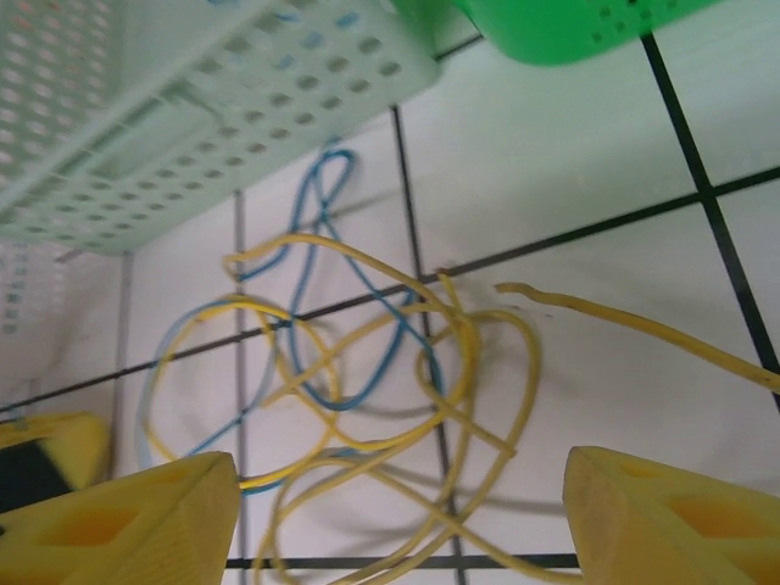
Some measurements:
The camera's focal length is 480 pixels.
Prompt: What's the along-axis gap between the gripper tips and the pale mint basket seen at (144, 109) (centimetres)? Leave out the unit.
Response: 12.7

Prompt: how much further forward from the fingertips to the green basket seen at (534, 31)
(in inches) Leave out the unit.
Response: 4.3

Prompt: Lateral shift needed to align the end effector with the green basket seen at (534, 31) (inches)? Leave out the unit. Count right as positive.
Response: 1.8

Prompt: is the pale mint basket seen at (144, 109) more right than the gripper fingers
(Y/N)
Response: N

